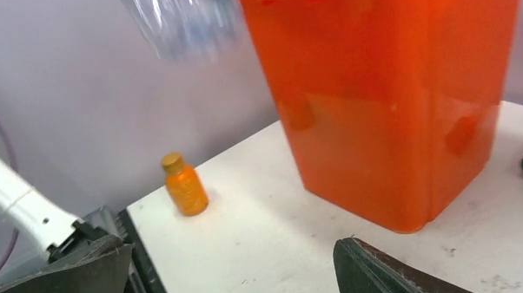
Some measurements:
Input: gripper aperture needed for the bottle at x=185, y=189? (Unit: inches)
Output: Somewhere near 2.4 inches.
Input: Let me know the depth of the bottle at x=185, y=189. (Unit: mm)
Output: I'd say 690 millimeters.
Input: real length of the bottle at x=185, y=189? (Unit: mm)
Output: I'd say 125 millimeters.
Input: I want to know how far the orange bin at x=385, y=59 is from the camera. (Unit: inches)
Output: Roughly 14.7 inches.
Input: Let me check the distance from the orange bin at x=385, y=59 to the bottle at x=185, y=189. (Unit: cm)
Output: I'd say 41.8 centimeters.
